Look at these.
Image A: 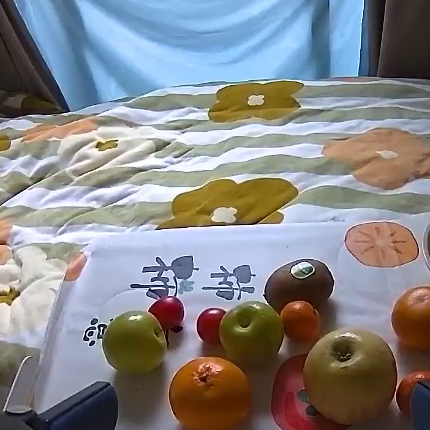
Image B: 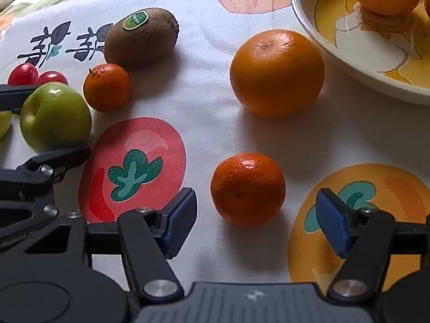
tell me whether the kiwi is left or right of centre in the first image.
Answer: right
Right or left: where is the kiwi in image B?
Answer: left
